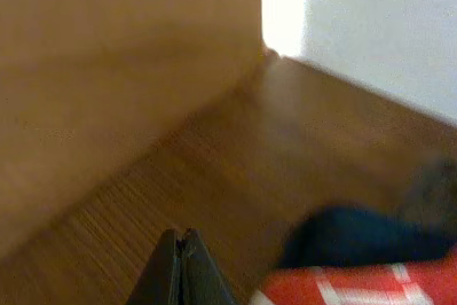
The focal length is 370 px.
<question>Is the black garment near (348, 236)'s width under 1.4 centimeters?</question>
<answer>no</answer>
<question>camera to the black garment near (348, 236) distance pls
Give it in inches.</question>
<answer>6 inches</answer>
